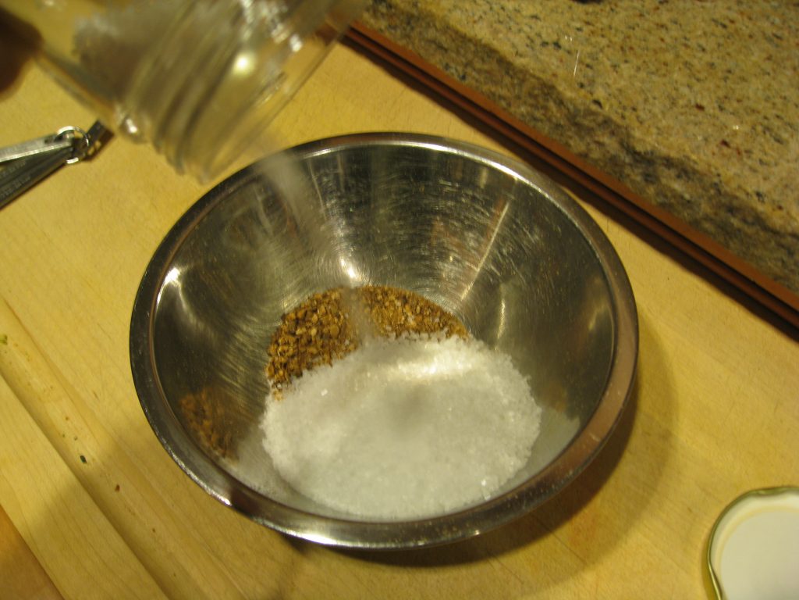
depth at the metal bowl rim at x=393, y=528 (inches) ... 9.0
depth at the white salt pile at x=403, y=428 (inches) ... 11.5
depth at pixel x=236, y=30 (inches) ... 7.8
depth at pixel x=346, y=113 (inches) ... 14.4
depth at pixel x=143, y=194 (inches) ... 13.6
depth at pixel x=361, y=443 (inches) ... 11.4
